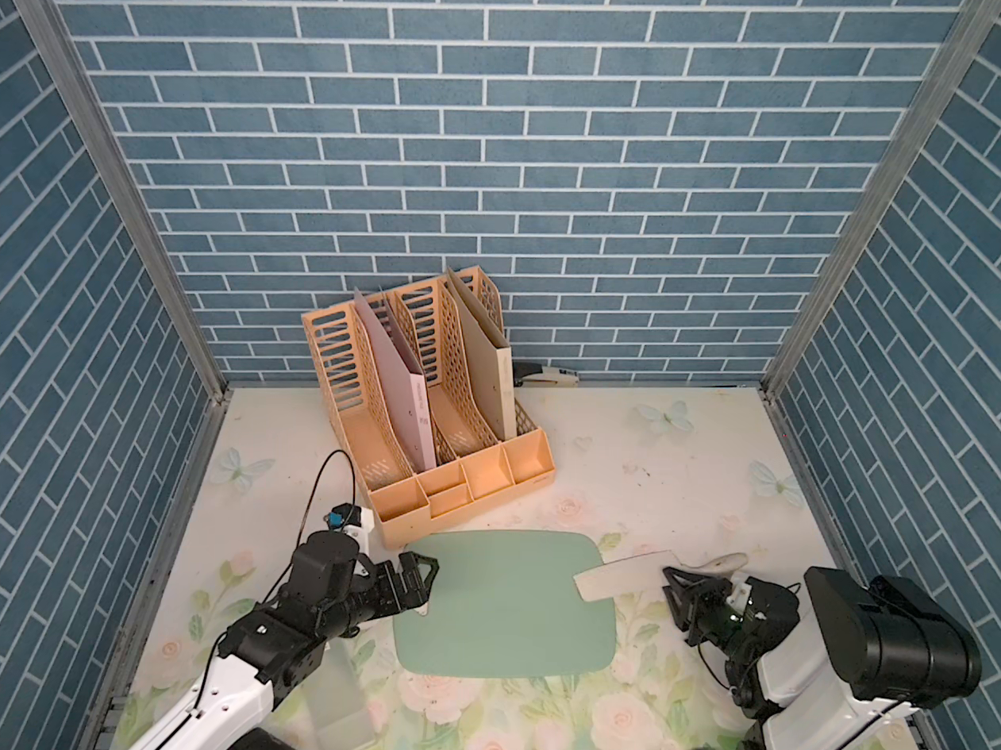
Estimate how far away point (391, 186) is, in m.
0.94
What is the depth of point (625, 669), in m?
0.87
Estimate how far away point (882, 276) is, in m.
0.95
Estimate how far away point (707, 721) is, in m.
0.82
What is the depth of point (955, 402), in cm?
80.9
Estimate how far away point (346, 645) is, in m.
0.88
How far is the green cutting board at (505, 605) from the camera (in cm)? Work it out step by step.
Edges: (505, 530), (505, 680)
Real span ≈ 24.8 cm
Span in the image = 680 - 530 = 150 px
Focal length ≈ 580 px
Distance = focal length * real span / span in the image = 580 * 24.8 / 150 = 95.9 cm
